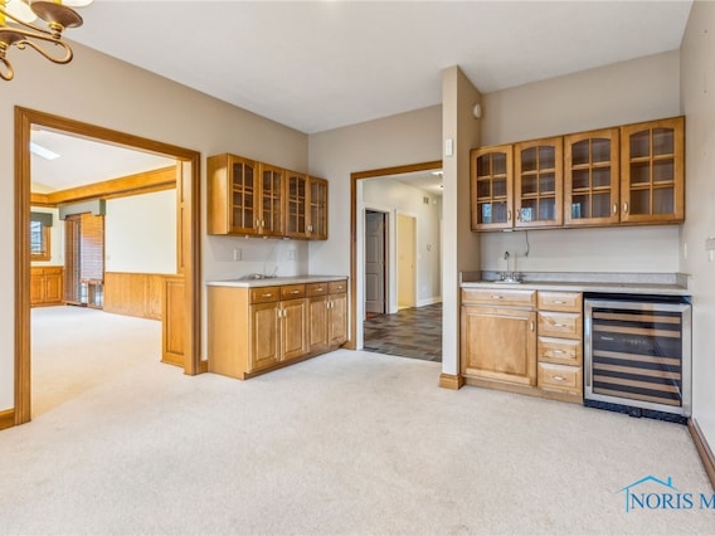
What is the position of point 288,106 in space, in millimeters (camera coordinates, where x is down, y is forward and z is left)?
(-1766, 4353, 748)

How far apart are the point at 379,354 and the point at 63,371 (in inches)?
129

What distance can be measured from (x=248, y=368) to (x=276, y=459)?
1.56 metres

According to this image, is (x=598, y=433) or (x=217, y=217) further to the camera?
(x=217, y=217)

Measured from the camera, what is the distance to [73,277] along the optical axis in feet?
30.5

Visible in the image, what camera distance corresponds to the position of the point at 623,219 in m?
3.16

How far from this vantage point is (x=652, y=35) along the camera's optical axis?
3003mm

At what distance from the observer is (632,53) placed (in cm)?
325

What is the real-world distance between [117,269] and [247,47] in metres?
6.72

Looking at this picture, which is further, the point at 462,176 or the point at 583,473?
the point at 462,176

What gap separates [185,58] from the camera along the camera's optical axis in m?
3.29

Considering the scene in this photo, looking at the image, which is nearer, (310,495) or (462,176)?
(310,495)

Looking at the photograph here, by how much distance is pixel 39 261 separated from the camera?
9.18m

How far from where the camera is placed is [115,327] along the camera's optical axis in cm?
654

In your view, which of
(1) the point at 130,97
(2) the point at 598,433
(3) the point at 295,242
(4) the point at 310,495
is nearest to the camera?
(4) the point at 310,495

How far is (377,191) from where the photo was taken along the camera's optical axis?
725 centimetres

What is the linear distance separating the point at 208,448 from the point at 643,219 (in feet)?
11.4

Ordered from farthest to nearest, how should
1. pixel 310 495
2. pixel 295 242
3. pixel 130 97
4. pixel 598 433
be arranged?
1. pixel 295 242
2. pixel 130 97
3. pixel 598 433
4. pixel 310 495

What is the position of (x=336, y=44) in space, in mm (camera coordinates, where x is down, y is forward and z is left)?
(-1754, 3132, 163)

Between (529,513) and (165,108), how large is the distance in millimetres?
4025

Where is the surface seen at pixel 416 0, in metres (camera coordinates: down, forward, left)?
(-1.74, 2.60, -0.38)

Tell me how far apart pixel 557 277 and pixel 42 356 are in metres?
5.59

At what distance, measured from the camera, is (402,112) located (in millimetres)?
4552
